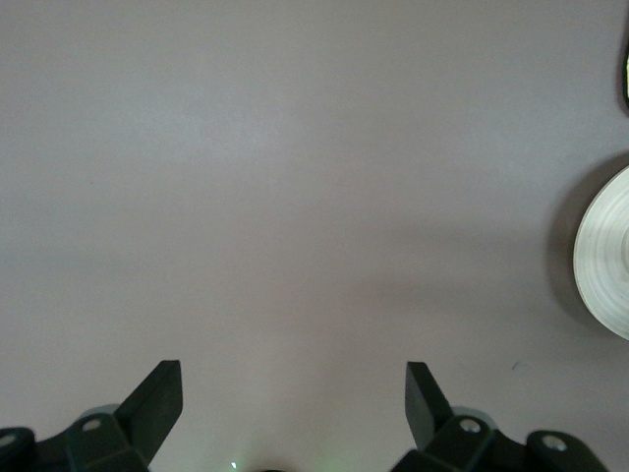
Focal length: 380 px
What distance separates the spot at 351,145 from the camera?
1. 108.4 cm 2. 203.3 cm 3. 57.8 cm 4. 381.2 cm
3. 57.8 cm
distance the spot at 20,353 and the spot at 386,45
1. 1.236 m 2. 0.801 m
2. 0.801 m
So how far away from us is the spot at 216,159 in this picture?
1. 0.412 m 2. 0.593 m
2. 0.593 m
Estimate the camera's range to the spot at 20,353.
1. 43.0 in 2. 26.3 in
2. 26.3 in
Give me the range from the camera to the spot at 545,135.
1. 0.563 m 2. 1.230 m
1. 0.563 m
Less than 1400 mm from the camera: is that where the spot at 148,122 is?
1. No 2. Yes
2. Yes
